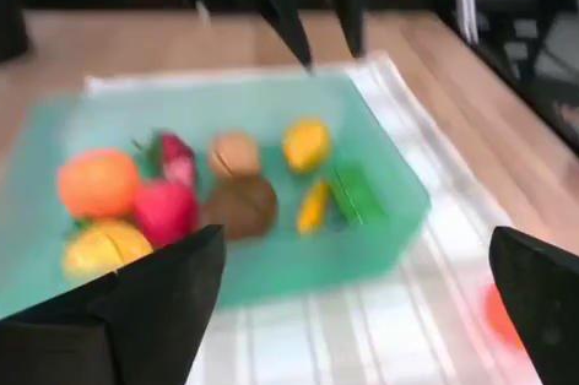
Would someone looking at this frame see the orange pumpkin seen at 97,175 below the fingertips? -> no
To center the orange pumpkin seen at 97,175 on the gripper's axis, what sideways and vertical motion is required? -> left 167 mm, down 39 mm
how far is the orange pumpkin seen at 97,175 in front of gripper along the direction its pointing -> 159 mm
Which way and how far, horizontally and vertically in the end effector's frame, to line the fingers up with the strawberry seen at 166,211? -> left 116 mm, down 58 mm
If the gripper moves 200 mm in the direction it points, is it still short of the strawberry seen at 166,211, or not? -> no
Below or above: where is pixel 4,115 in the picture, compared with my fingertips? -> above
